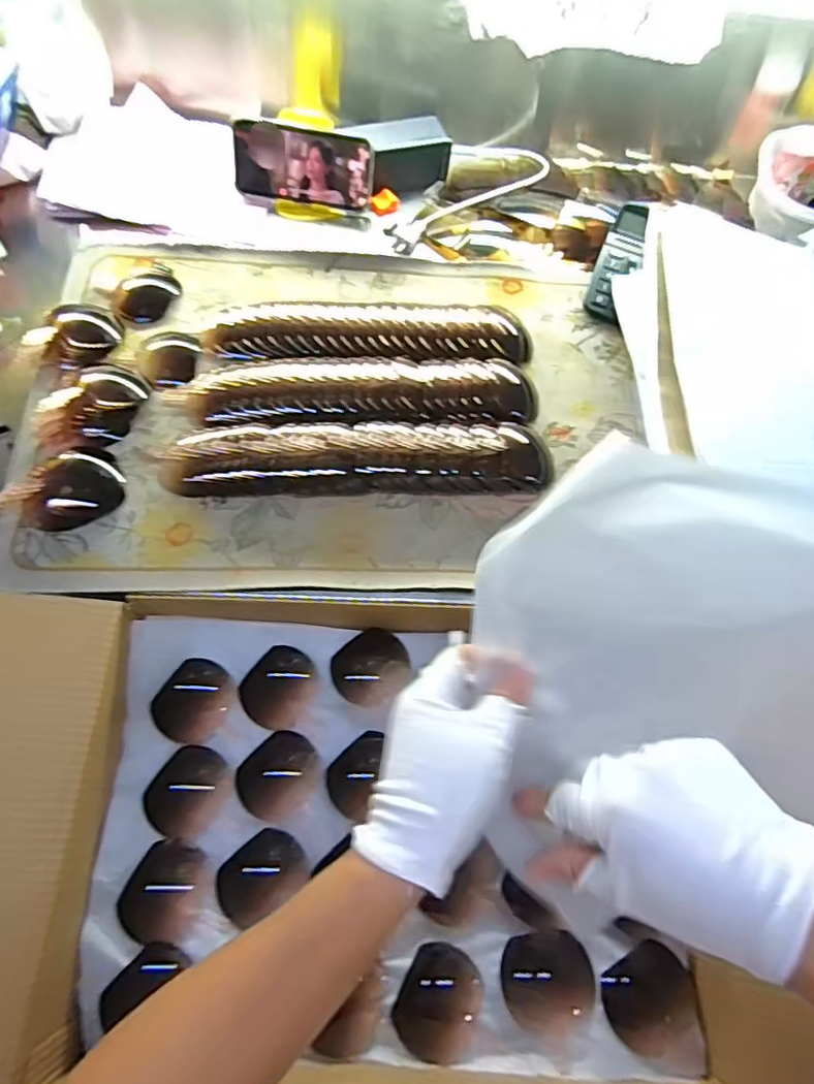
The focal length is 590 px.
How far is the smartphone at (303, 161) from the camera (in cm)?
65.4
